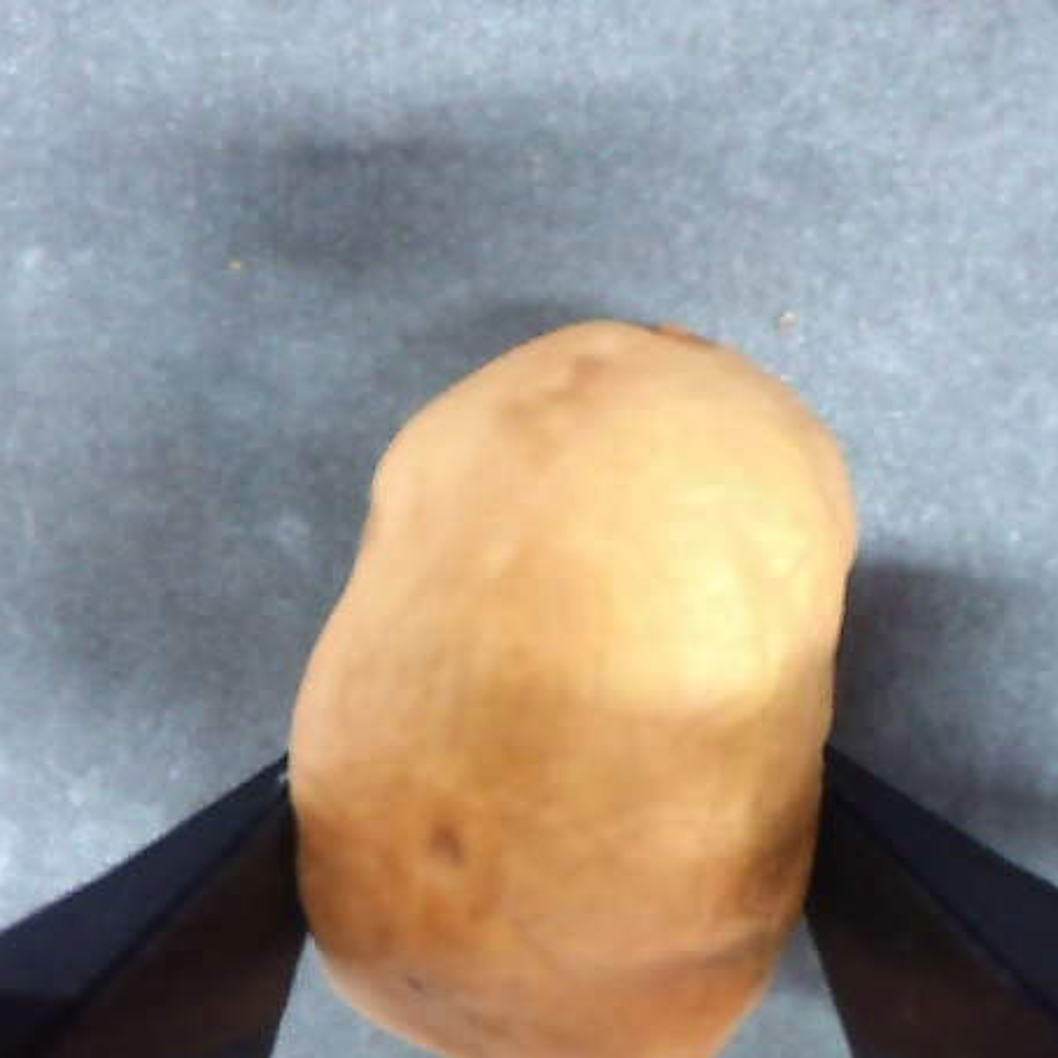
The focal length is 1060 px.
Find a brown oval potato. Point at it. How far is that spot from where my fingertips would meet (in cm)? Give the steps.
Where the fingertips would meet: at (555, 774), depth ~ 13.3 cm
Brown oval potato: at (572, 725), depth ~ 9.2 cm
Ahead = object depth - fingertip depth = 9.2 - 13.3 = -4.1 cm
Right of the fingertips ~ 0.1 cm
Down from the fingertips ~ -1.2 cm
Distance = sqrt(ahead**2 + right**2 + down**2) = sqrt((-4.1)**2 + 0.1**2 + (-1.2)**2) = 4.3 cm
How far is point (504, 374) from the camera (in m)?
0.11
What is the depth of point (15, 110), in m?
0.20
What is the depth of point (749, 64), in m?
0.14
